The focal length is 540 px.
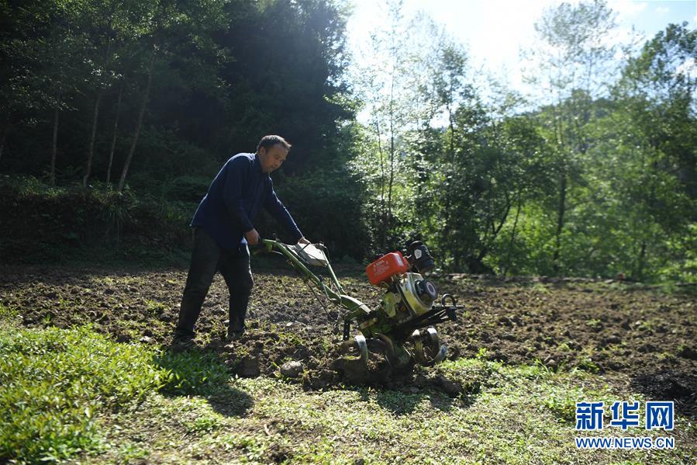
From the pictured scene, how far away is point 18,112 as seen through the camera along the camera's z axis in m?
12.8

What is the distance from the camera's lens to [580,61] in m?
19.2

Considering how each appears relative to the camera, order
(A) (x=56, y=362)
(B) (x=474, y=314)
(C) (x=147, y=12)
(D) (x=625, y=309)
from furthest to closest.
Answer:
(C) (x=147, y=12) > (D) (x=625, y=309) > (B) (x=474, y=314) > (A) (x=56, y=362)

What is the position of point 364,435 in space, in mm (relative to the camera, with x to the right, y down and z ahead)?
(105, 1306, 3457)

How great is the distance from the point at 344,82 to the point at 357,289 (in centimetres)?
952

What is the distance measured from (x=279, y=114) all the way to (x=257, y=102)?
30.2 inches

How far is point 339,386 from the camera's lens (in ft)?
14.4

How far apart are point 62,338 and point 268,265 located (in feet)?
25.0

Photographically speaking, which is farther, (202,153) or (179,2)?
(202,153)

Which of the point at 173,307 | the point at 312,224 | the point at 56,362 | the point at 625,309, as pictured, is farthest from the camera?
the point at 312,224

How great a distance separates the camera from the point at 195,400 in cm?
362

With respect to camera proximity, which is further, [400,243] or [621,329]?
[400,243]

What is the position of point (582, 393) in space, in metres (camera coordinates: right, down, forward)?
(2.00, 1.38, 4.58)

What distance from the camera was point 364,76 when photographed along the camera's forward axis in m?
12.5

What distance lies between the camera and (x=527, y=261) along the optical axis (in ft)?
60.8

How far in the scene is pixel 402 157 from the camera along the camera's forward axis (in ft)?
43.5

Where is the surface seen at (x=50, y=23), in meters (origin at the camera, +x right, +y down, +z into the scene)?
(-6.45, -4.51, 11.57)

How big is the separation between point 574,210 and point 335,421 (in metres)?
18.7

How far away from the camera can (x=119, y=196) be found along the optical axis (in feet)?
36.5

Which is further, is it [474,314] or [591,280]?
[591,280]

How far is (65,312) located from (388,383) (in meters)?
3.69

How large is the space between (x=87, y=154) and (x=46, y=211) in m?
3.44

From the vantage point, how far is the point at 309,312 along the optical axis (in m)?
6.85
